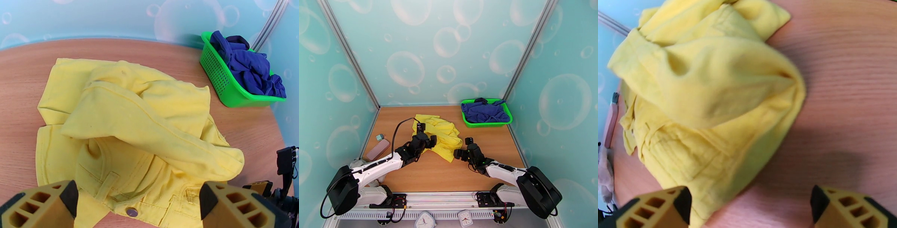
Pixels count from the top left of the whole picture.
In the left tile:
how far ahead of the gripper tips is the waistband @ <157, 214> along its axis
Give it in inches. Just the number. 1.7
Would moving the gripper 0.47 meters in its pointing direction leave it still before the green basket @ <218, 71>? No.
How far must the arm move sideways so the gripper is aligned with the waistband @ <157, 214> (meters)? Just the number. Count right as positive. +0.021
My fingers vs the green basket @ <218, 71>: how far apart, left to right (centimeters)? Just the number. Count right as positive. +20.4
